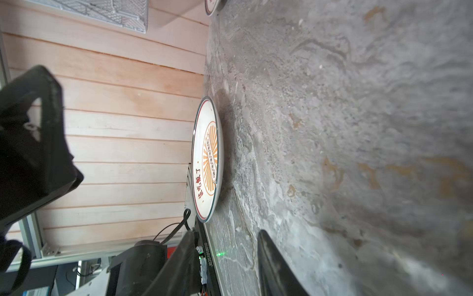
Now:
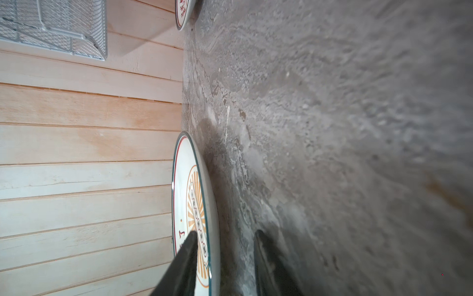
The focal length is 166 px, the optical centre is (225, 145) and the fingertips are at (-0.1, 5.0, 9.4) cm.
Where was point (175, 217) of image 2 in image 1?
[194, 159]
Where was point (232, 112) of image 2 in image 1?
[238, 86]
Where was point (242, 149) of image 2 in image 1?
[241, 108]
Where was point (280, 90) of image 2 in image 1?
[261, 76]
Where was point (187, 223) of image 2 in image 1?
[202, 163]
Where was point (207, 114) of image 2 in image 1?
[223, 86]
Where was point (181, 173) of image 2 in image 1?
[201, 127]
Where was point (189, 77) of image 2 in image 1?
[212, 54]
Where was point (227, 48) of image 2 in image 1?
[240, 43]
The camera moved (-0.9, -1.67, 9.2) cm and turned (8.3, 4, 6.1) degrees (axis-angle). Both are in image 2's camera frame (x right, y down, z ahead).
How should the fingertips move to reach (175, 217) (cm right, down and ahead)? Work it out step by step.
Match in image 1: (194, 159)
Lens distortion: small, but non-square pixels can throw off triangulation
Depth: about 27.0 cm
Right of the camera: about -8.1 cm
Down from the camera: about 11.0 cm
From the fingertips = (right, down, depth) - fingertips = (-8.1, 11.0, 27.0) - (-0.1, 5.0, 9.4) = (-8.0, 6.0, 17.6) cm
Would the fingertips close on that exact spot? no
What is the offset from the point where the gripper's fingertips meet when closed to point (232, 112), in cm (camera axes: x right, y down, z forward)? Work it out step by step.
Match in image 1: (238, 86)
Lens distortion: small, but non-square pixels can throw off triangulation
Depth: about 12.9 cm
Right of the camera: about 0.6 cm
Down from the camera: about -2.4 cm
From the fingertips = (right, down, depth) - fingertips = (0.6, -2.4, 12.9) - (-0.1, 5.0, 9.4) = (0.7, -7.4, 3.5) cm
Would the fingertips close on that exact spot? no
